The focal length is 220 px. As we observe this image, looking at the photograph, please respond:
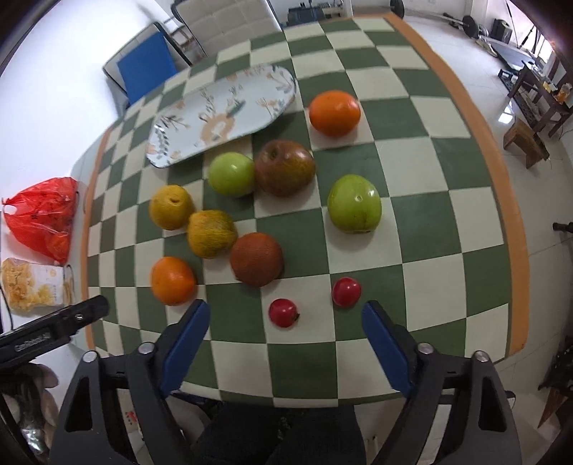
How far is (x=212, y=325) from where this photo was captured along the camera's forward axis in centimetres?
25.4

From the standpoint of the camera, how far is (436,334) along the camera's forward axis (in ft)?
0.594

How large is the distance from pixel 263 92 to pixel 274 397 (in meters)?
0.419

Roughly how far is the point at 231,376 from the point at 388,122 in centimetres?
37.8

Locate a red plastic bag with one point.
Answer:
(43, 218)

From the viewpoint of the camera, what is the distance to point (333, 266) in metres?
0.224

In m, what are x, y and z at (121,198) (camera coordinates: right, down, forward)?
(-0.331, -0.090, 0.351)

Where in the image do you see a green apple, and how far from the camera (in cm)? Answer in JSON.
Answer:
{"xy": [354, 204], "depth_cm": 18.5}

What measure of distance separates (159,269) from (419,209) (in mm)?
308

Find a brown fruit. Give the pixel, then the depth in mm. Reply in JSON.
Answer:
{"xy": [256, 264], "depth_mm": 203}

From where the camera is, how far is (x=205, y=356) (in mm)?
251

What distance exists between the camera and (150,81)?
668mm

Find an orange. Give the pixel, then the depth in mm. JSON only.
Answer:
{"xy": [335, 112], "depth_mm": 204}

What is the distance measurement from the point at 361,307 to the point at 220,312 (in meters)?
0.164

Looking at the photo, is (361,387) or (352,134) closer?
(361,387)

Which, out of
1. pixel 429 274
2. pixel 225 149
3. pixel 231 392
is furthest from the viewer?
pixel 225 149

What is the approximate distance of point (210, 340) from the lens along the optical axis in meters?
0.252

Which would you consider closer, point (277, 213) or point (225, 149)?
point (277, 213)

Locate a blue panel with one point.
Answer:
[147,64]

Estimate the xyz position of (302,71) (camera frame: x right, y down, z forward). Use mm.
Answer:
(29, -274, 274)

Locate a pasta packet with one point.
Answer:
(36, 286)

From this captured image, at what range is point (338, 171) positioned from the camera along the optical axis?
0.776ft

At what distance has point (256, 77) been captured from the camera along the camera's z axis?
0.278 meters
